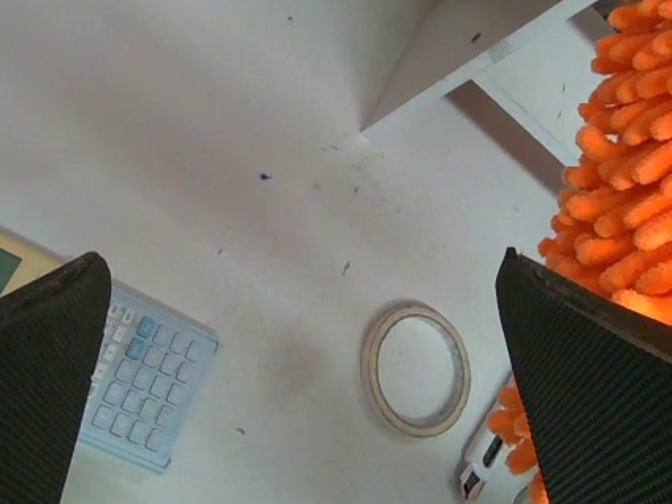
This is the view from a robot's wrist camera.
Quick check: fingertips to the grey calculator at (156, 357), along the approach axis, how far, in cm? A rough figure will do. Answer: I'd say 7 centimetres.
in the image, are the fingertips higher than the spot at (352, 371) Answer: Yes.
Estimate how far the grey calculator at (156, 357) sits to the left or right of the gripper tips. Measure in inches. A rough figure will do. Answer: That's 3 inches to the left.
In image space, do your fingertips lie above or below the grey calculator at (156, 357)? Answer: In the image, the fingertips are above the grey calculator at (156, 357).
